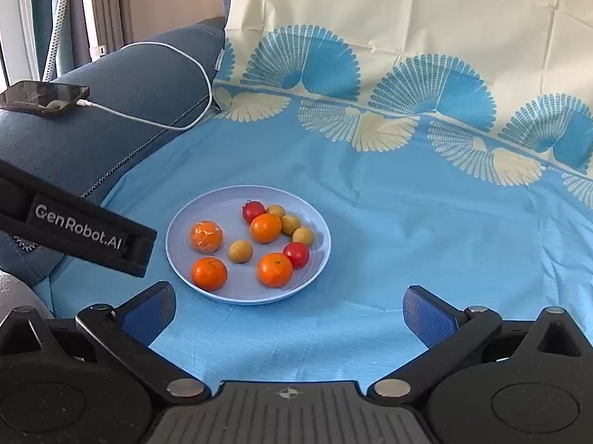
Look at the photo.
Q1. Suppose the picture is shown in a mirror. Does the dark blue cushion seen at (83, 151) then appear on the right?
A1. yes

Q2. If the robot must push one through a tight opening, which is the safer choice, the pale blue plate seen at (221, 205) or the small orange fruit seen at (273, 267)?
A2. the small orange fruit

